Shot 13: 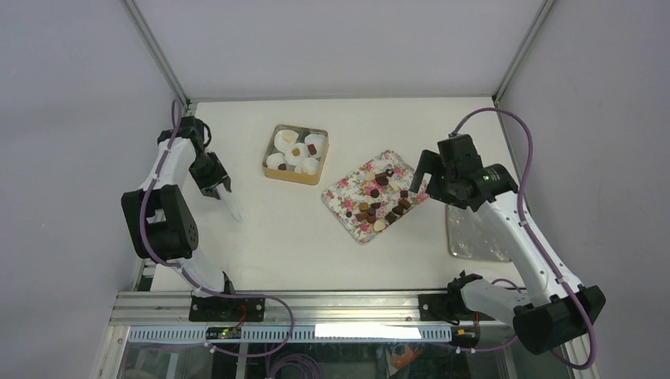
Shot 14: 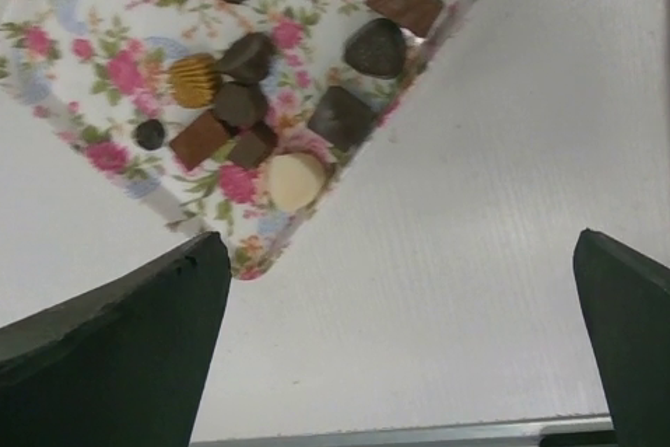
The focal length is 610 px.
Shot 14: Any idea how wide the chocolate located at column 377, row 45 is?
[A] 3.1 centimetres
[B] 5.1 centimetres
[A] 3.1 centimetres
